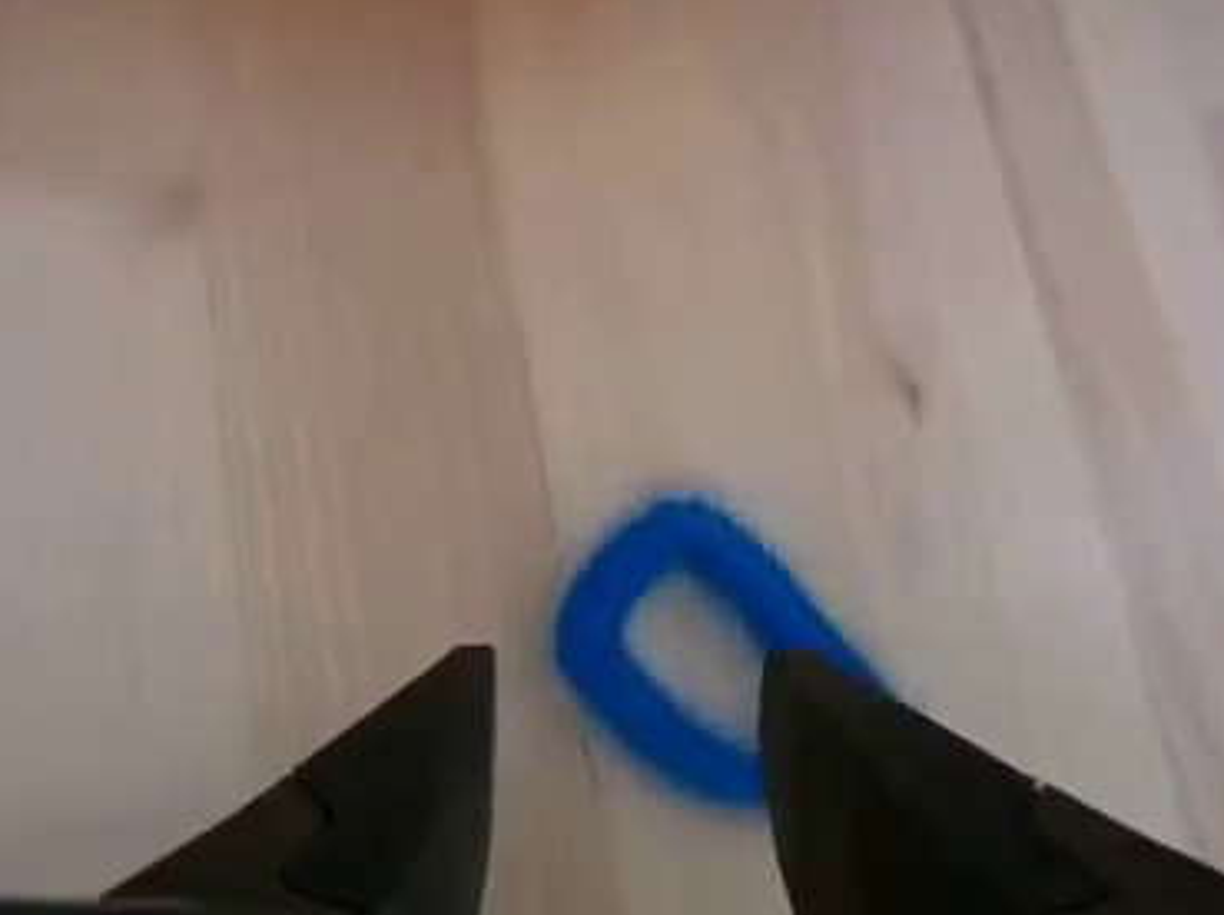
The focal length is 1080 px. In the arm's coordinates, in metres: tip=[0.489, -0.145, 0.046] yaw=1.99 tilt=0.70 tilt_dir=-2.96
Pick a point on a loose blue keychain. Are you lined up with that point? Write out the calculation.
Loose blue keychain: at (698, 644)
Going straight down, the gripper lands at: (546, 751)
Error right in the image ≈ 0.022 m
Error up in the image ≈ 0.015 m
Image right, in the arm's axes = (cos(yaw), sin(yaw)) = (cos(1.99), sin(1.99)) = (-0.407, 0.913)
Image up, in the arm's axes = (-sin(yaw), cos(yaw)) = (-0.913, -0.407)
Move = error right * image right + error up * image up = 0.022 * (-0.407, 0.913) + 0.015 * (-0.913, -0.407) = (-0.023, 0.014) m
New position = tip + move = (0.489, -0.145) + (-0.023, 0.014) = (0.466, -0.131) m
Distance to move = sqrt((-0.023)^2 + 0.014^2) = 0.027 m
Lined up (within 0.02 m)? 0.027 >= 0.02, so no
